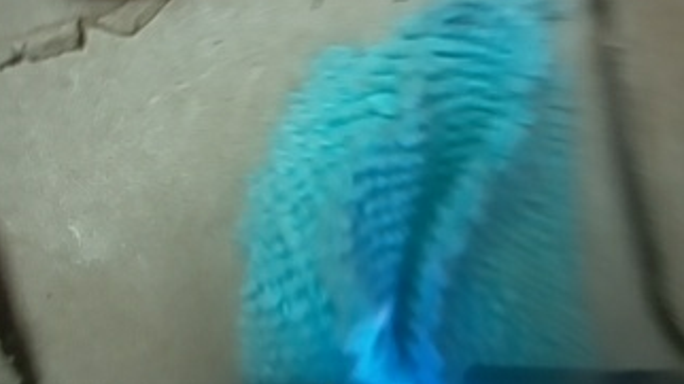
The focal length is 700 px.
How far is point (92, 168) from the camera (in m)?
0.11
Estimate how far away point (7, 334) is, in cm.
10.9
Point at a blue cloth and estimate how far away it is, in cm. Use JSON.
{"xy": [408, 230], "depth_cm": 9.4}
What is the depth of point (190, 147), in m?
0.11
